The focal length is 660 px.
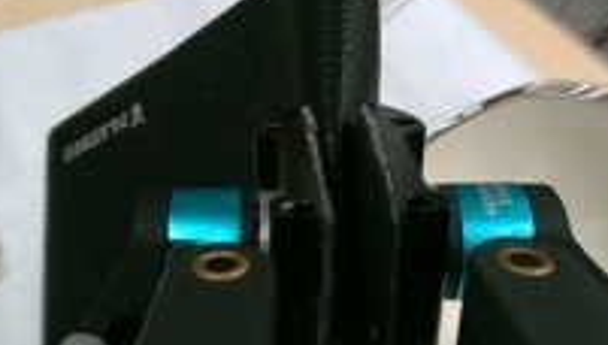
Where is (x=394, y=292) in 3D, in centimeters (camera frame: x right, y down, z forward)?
(1.2, 1.6, 8.8)

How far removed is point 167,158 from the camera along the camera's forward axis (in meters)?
0.15

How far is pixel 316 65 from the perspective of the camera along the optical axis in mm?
112

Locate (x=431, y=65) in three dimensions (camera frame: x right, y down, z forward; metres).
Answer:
(0.080, -0.068, 0.423)

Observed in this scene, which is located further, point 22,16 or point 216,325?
point 22,16

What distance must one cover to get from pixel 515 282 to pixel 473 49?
1.270 ft

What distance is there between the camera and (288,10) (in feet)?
0.40

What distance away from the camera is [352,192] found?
10.4 cm

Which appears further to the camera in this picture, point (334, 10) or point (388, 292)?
point (334, 10)

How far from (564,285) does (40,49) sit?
1.321 feet

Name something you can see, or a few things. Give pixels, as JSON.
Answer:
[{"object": "wallet", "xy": [246, 125]}]

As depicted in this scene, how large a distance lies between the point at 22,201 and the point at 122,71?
0.11m

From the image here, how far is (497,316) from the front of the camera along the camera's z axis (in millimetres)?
67

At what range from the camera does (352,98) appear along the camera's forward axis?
0.11 meters

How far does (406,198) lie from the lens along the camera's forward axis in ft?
0.29

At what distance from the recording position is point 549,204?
91mm

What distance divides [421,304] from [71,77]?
352mm

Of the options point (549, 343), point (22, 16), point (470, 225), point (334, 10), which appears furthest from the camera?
point (22, 16)
